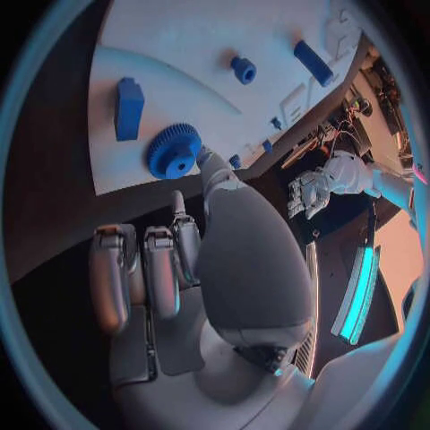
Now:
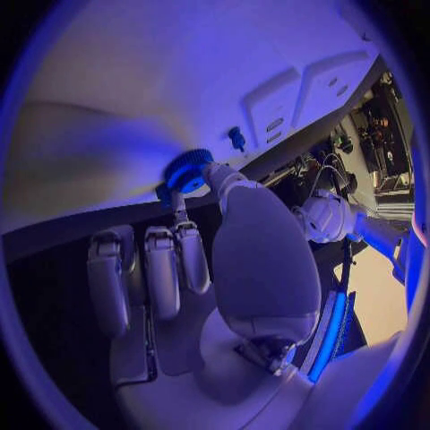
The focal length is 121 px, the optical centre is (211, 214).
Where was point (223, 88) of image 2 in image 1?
[274, 102]
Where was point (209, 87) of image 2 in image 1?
[269, 103]
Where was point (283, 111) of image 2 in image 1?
[300, 102]
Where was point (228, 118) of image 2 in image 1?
[273, 114]
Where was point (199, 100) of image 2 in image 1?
[264, 109]
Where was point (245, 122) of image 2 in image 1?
[280, 113]
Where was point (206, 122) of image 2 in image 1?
[264, 117]
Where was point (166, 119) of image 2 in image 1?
[251, 118]
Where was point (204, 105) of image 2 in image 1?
[265, 110]
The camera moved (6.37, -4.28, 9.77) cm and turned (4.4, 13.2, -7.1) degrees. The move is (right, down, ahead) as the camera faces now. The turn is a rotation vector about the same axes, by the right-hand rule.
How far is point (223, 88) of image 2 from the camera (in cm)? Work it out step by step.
In image 1: (274, 102)
Lens distortion: too large to triangulate
Estimated depth ≈ 6.2 cm
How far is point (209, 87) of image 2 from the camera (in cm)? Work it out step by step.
In image 1: (269, 103)
Lens distortion: too large to triangulate
Estimated depth ≈ 5.8 cm
